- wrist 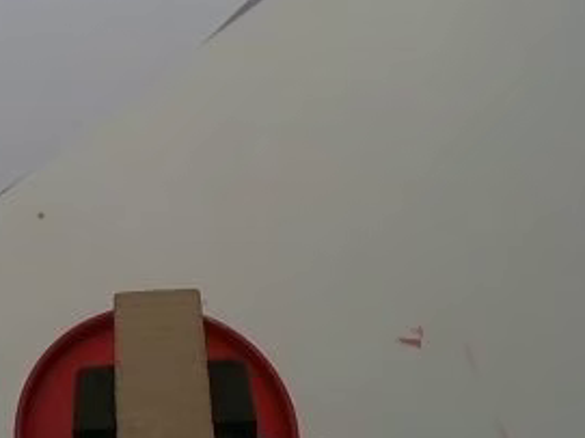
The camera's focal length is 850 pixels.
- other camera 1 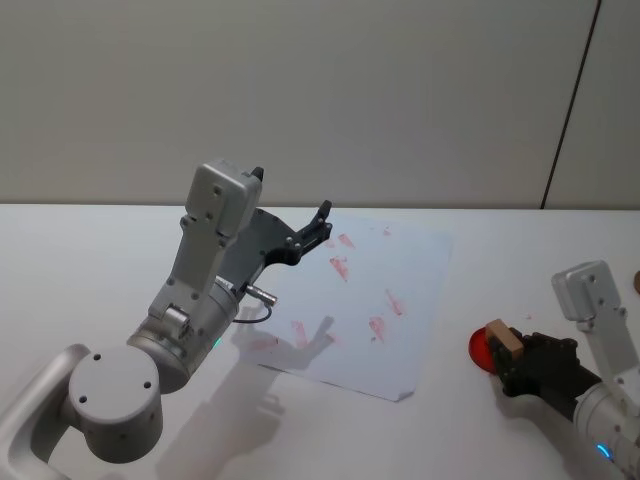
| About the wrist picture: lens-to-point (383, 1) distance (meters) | 0.33 |
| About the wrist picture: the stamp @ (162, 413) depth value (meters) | 0.15 |
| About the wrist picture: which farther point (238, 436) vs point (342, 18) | point (342, 18) |
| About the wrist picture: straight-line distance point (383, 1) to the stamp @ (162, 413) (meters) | 0.23 |
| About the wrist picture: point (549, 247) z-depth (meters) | 0.27 |
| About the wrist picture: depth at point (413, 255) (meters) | 0.26 |
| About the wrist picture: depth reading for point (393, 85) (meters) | 0.31 |
